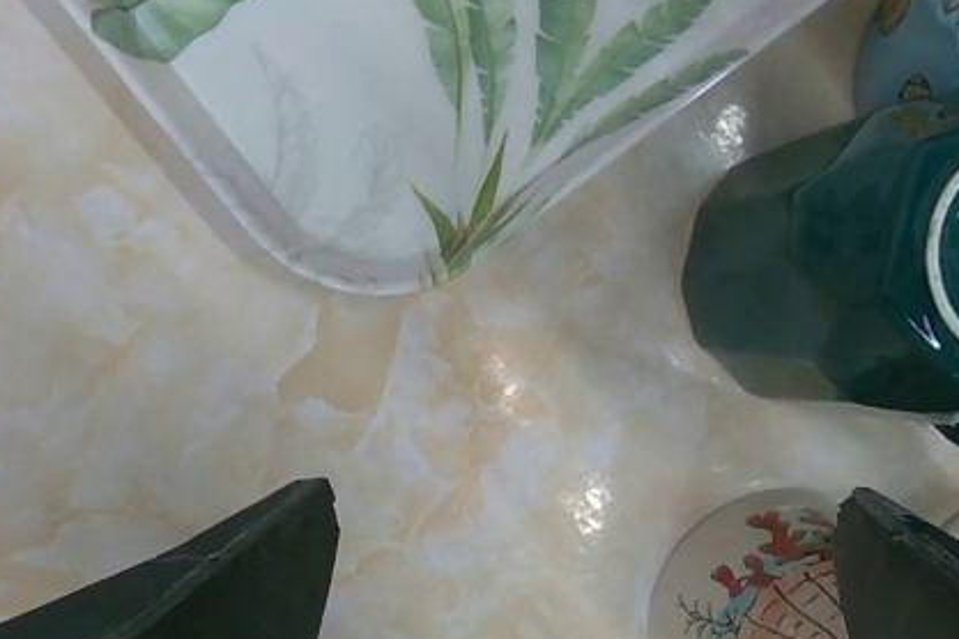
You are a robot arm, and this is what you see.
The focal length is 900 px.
Taking the dark green mug as the fixed target, in which direction, right or left, must the leaf-patterned tray located at (373, 49) travel within the frame?
1) right
2) left
-> 1) right
Which vertical direction in the frame gets the leaf-patterned tray located at (373, 49) over to the dark green mug?
1) up
2) down
-> 2) down
Would going 80 millimetres forward take the gripper's fingertips beyond the leaf-patterned tray located at (373, 49)?
1) Yes
2) No
-> 2) No
Thinking about the dark green mug, would the leaf-patterned tray located at (373, 49) need to go farther away from the camera or closer to the camera to end up in the same spot?
1) closer
2) farther
-> 1) closer
